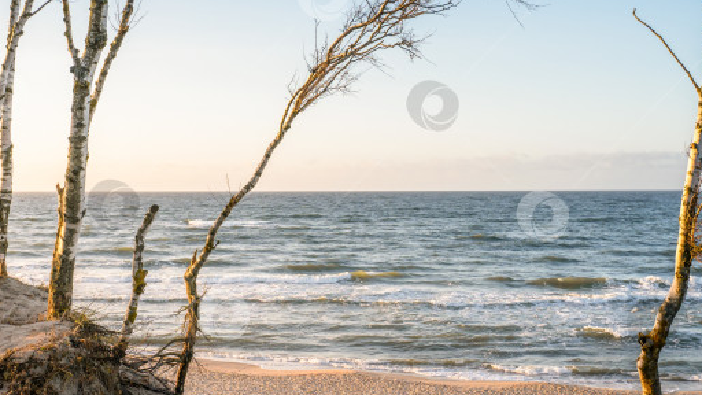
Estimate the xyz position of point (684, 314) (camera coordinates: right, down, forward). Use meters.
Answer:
(11.11, 3.97, 21.01)

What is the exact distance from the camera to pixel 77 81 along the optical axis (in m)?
6.34

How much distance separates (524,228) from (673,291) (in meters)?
57.5

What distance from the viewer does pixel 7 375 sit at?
493 cm

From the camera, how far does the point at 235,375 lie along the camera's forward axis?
13024 millimetres

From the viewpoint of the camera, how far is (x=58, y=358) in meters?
5.11

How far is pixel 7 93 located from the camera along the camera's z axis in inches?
372

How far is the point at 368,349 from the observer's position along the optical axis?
16.2m

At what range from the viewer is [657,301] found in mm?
23781

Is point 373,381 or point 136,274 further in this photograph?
point 373,381

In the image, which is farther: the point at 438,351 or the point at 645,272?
the point at 645,272

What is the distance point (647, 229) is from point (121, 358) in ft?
196

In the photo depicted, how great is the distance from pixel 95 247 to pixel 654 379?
3754 cm

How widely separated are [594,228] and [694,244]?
56799 mm

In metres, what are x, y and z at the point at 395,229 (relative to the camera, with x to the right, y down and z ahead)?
(3.97, 3.00, 55.47)

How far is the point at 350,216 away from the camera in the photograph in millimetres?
71716

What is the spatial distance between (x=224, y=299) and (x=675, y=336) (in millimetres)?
14795

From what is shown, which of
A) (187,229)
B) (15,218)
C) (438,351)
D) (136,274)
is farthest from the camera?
(15,218)

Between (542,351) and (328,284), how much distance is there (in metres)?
12.0

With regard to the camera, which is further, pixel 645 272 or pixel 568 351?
pixel 645 272

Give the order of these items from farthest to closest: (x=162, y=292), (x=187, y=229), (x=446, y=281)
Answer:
(x=187, y=229)
(x=446, y=281)
(x=162, y=292)

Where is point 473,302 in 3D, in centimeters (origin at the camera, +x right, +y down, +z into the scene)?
(450, 391, 2261)

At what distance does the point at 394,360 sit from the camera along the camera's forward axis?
15125 millimetres
